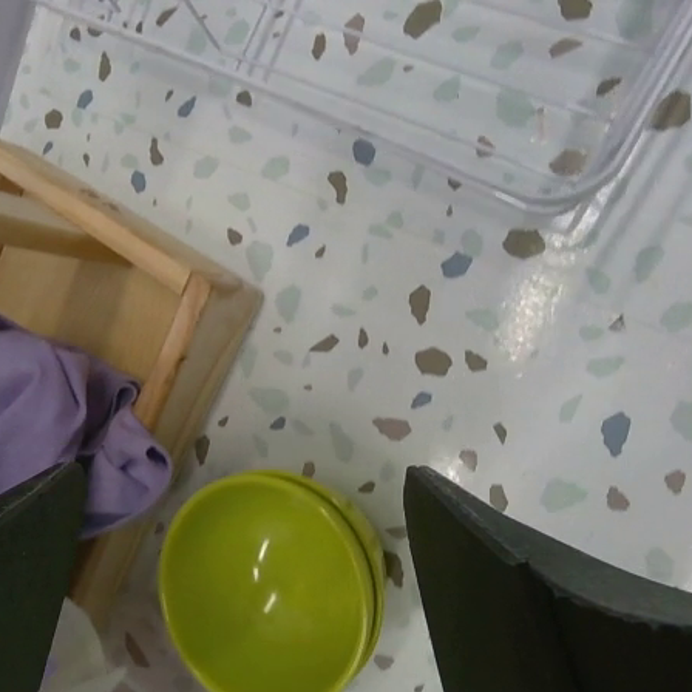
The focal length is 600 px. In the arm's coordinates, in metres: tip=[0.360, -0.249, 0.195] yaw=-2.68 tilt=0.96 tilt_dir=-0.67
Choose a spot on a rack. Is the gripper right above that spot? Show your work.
Rack: pixel (522, 101)
Where the gripper would land: (441, 423)
Offset right in the picture: about 0.038 m
Offset up in the picture: about 0.155 m
Picture right, in the arm's axes = (cos(yaw), sin(yaw)) = (cos(-2.68), sin(-2.68)) = (-0.895, -0.445)
Picture up, in the arm's axes = (-sin(yaw), cos(yaw)) = (0.445, -0.895)
Move = offset right * picture right + offset up * picture up = 0.038 * (-0.895, -0.445) + 0.155 * (0.445, -0.895) = (0.035, -0.156) m
New position = tip + move = (0.360, -0.249) + (0.035, -0.156) = (0.395, -0.405) m
Distance to move = sqrt(0.035^2 + (-0.156)^2) = 0.160 m
Lined up (within 0.02 m)? 0.160 >= 0.02, so no
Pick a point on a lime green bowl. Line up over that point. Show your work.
Lime green bowl: pixel (264, 580)
Where the gripper would land: (441, 423)
Offset right in the picture: about -0.084 m
Offset up in the picture: about -0.086 m
Picture right, in the arm's axes = (cos(yaw), sin(yaw)) = (cos(-2.68), sin(-2.68)) = (-0.895, -0.445)
Picture up, in the arm's axes = (-sin(yaw), cos(yaw)) = (0.445, -0.895)
Move = offset right * picture right + offset up * picture up = -0.084 * (-0.895, -0.445) + (-0.086) * (0.445, -0.895) = (0.037, 0.114) m
New position = tip + move = (0.360, -0.249) + (0.037, 0.114) = (0.397, -0.135) m
Distance to move = sqrt(0.037^2 + 0.114^2) = 0.120 m
Lined up already (within 0.02 m)? 0.120 >= 0.02, so no
